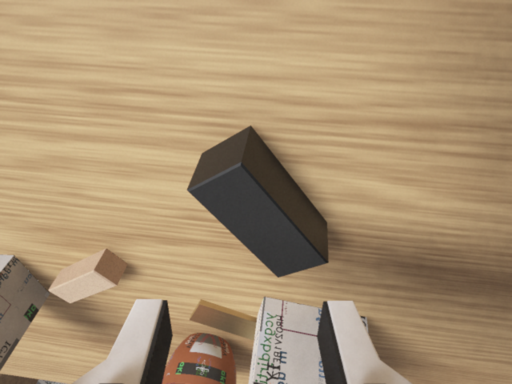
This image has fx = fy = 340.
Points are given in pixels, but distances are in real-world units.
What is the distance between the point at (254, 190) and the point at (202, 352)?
approximately 18.8 centimeters
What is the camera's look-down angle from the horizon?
approximately 47°
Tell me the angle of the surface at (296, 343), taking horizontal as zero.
approximately 90°
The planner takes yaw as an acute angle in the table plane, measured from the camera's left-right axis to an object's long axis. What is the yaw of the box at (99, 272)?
approximately 36°
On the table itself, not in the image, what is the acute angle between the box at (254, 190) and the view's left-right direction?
approximately 54°
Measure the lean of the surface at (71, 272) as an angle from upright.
approximately 0°
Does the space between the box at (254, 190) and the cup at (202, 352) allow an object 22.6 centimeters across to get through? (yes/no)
no
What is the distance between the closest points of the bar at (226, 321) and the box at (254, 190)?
approximately 9.3 centimeters
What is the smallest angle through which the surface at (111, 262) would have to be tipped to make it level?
approximately 90°
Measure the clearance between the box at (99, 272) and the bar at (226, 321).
approximately 5.9 centimeters
